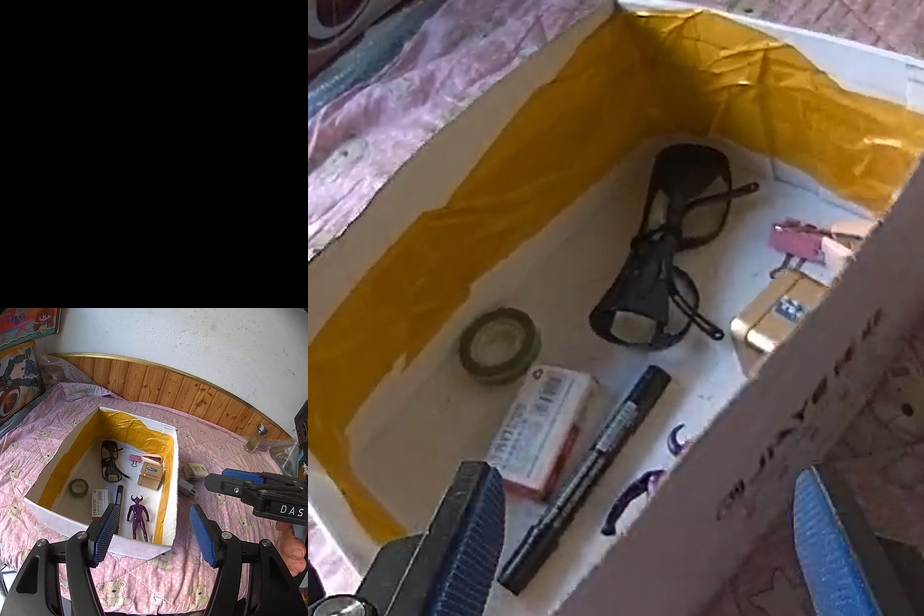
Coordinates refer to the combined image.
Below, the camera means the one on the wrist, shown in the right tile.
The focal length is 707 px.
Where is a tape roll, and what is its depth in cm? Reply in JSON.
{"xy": [499, 347], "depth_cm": 40.2}
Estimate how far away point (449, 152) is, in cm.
36.3
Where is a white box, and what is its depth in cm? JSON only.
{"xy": [832, 384], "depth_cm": 26.1}
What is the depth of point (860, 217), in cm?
39.3
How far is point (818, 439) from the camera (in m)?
0.282
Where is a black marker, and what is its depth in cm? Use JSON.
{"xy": [583, 485], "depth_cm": 33.1}
